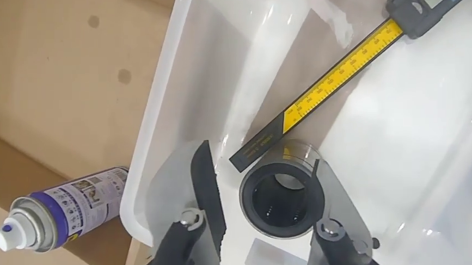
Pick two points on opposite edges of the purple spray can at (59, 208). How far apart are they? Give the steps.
Actual size ≈ 4.1 cm
Edge pixels: (53, 187), (70, 240)
Apparent size = √((70 − 53)² + (240 − 187)²) = 56 px
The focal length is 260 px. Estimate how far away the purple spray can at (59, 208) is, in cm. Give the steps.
Depth = focal length × actual size ÷ apparent size = 260 × 4.1 ÷ 56 = 19.0 cm
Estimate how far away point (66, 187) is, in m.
0.19
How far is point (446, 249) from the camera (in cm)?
20.4
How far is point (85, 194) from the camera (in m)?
0.20
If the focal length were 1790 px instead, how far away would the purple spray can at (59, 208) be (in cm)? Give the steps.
Depth = focal length × actual size ÷ apparent size = 1790 × 4.1 ÷ 56 = 131.1 cm
